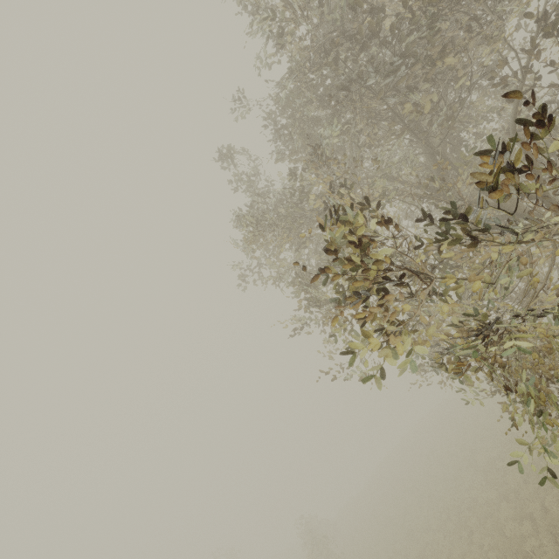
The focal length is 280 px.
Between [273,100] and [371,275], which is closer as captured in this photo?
[371,275]

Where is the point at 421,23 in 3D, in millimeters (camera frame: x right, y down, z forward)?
(2291, -4138, 4512)

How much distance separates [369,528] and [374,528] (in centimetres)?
69

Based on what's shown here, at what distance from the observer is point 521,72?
5203mm

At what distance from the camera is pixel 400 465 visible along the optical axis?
32281 millimetres

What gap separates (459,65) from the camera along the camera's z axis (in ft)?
16.0

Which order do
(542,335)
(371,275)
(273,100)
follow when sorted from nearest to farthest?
1. (371,275)
2. (542,335)
3. (273,100)

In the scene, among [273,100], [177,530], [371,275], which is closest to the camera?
[371,275]

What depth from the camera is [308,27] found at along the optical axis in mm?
4797

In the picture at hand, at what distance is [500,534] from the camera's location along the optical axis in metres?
11.2

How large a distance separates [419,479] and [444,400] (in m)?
28.5

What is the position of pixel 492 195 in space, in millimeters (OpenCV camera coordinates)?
(1608, -637, 2113)

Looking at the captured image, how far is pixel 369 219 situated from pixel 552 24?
13.4 ft

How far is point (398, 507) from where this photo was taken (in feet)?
74.6

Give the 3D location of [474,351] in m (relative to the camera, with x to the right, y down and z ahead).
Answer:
(1.72, 0.63, 2.46)

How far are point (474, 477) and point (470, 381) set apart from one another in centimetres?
1940

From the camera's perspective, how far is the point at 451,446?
77.9ft

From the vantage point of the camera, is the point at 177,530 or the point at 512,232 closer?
the point at 512,232

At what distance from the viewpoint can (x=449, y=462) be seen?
21.9m

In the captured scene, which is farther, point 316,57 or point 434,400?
point 434,400

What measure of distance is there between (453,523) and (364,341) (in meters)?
17.9
